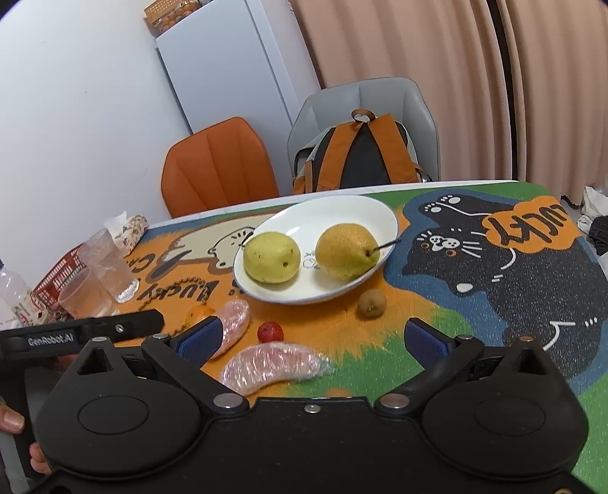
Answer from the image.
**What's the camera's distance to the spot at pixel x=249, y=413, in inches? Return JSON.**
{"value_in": 2.1}

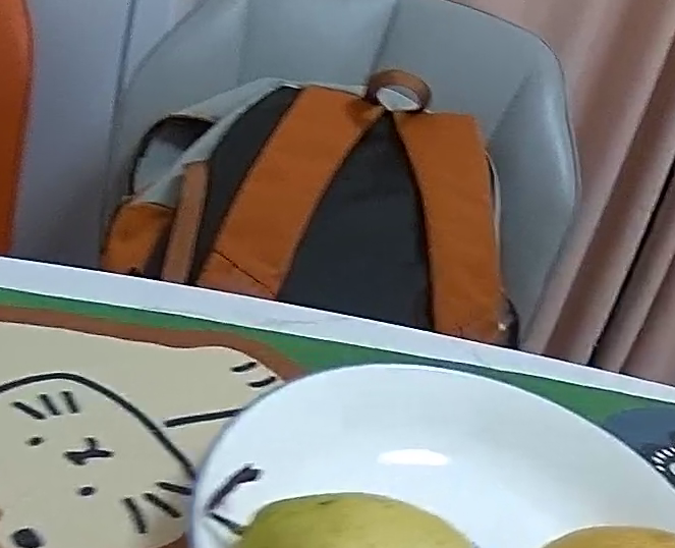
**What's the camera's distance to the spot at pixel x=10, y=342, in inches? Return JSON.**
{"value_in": 14.2}

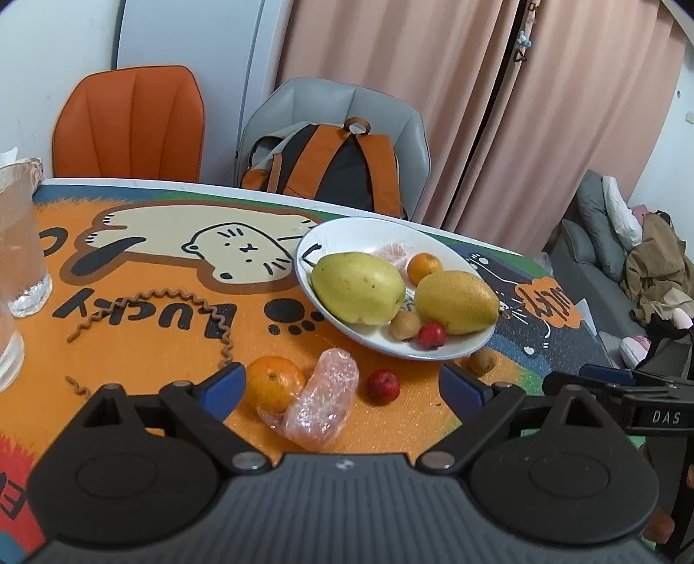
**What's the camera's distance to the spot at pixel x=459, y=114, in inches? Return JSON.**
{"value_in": 50.5}

